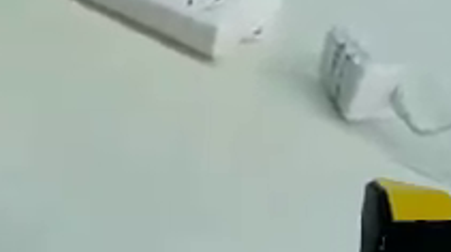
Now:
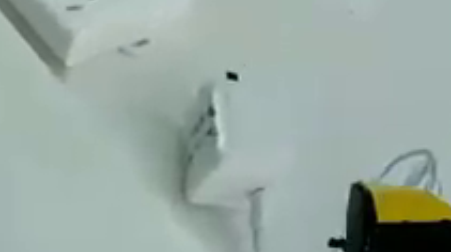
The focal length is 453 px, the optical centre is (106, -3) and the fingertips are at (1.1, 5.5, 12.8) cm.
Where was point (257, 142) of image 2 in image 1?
[384, 54]
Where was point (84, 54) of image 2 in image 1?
[224, 45]
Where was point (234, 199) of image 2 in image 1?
[379, 108]
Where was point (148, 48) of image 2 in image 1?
[264, 35]
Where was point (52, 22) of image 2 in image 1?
[191, 25]
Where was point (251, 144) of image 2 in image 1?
[380, 52]
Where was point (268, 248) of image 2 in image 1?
[420, 122]
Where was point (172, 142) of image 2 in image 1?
[318, 87]
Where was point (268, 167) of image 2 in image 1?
[397, 69]
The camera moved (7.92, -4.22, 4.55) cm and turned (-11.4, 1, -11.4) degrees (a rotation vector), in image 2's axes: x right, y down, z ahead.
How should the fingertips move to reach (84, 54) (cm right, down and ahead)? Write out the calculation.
Same point in image 1: (224, 45)
Lens distortion: small
Corrected for the turn = (224, 45) rotated by (11.4, -1, 11.4) degrees = (212, -23)
Parallax in x = 212 - 84 = 128 px
Pixels from centre = 212 - 106 = 106 px
Depth = (focal length × move right - pixels from centre × move ahead) / parallax = (453 × 7.92 - 106 × 4.55) / 128 = (3587.76 - 482.3) / 128 = 3105.46 / 128 = 24.3 cm
Right of the camera = (x - centre x) × depth / focal length = (84 - 106) × 24.3 / 453 = -1.2 cm
Down from the camera = (y - centre y) × depth / focal length = (54 - (-3)) × 24.3 / 453 = 3.1 cm
Offset = (right, down, depth) - fingertips = (-1.2, 3.1, 24.3) - (1.1, 5.5, 12.8) = (-2.3, -2.4, 11.5) cm
Between the fingers? no
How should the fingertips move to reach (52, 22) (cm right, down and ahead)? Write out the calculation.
Same point in image 1: (191, 25)
Lens distortion: small
Corrected for the turn = (191, 25) rotated by (11.4, -1, 11.4) degrees = (185, -49)
Parallax in x = 185 - 52 = 133 px
Pixels from centre = 185 - 106 = 79 px
Depth = (focal length × move right - pixels from centre × move ahead) / parallax = (453 × 7.92 - 79 × 4.55) / 133 = (3587.76 - 359.45) / 133 = 3228.31 / 133 = 24.3 cm
Right of the camera = (x - centre x) × depth / focal length = (52 - 106) × 24.3 / 453 = -2.9 cm
Down from the camera = (y - centre y) × depth / focal length = (22 - (-3)) × 24.3 / 453 = 1.3 cm
Offset = (right, down, depth) - fingertips = (-2.9, 1.3, 24.3) - (1.1, 5.5, 12.8) = (-4.0, -4.2, 11.5) cm
Between the fingers? no
